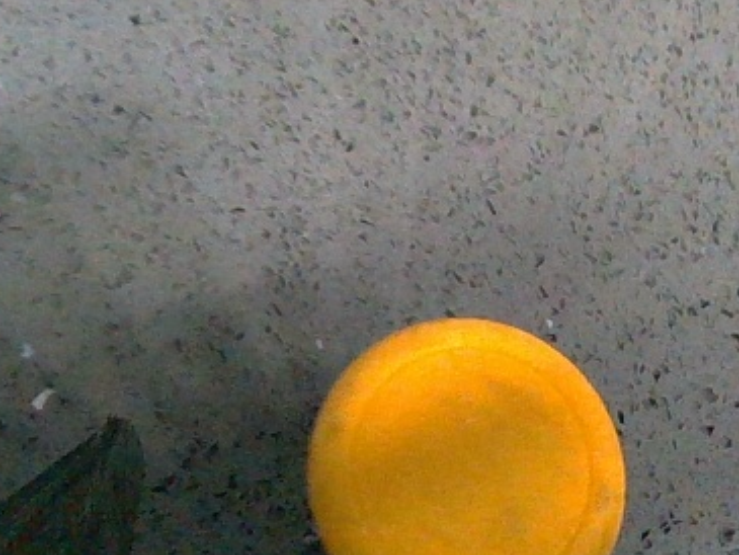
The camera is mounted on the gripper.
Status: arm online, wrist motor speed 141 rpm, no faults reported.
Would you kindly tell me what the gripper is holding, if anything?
The gripper doesn't appear to be holding anything.

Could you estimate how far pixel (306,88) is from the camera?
Maybe 20.3cm.

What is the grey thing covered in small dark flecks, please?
A speckled, stone-like surface

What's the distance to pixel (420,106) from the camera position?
Roughly 20.2cm from the viewpoint.

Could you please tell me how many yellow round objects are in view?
There is one yellow round object in view.

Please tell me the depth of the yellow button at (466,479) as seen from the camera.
About 9.0cm from the camera.

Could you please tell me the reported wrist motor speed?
The reported wrist motor speed is 141 rpm.

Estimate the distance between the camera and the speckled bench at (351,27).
The depth is 21.1cm.

